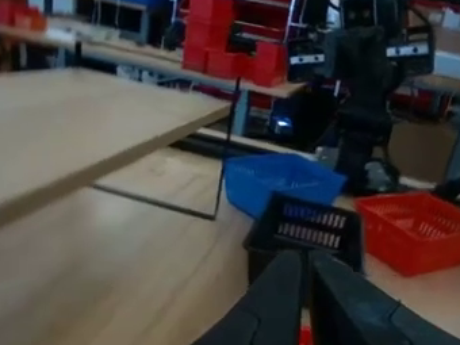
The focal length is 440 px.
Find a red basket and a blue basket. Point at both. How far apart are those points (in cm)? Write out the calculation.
Red basket: at (421, 246), depth ≈ 49.1 cm
Blue basket: at (313, 187), depth ≈ 57.8 cm
Difference across the image ≈ 13.2 cm
Depth difference = 57.8 - 49.1 = 8.7 cm
Straight-line distance = √(difference across the image² + depth difference²) = √(13.2² + 8.7²) = 15.8 cm
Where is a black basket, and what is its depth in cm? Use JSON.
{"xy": [303, 226], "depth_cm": 52.7}
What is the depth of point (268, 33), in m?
3.979
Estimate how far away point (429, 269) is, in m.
0.527
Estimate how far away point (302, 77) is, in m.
0.586
